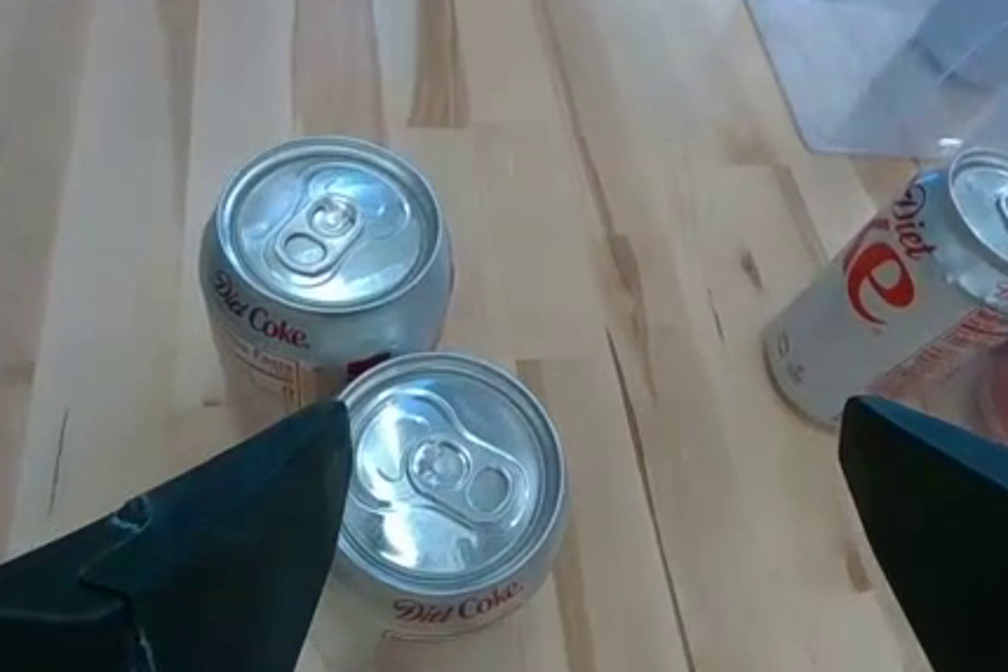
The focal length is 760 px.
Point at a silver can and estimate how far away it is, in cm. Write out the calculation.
Location: (457, 511)
Endpoints: (433, 641), (464, 359)
Span in the image = √((464 − 433)² + (641 − 359)²) = 284 px
Actual span ≈ 6.3 cm
Distance from the camera = focal length × actual span ÷ span in the image = 760 × 6.3 ÷ 284 = 16.9 cm
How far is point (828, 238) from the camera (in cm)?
40.9
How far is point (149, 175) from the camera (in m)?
0.33
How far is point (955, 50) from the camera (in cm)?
36.3
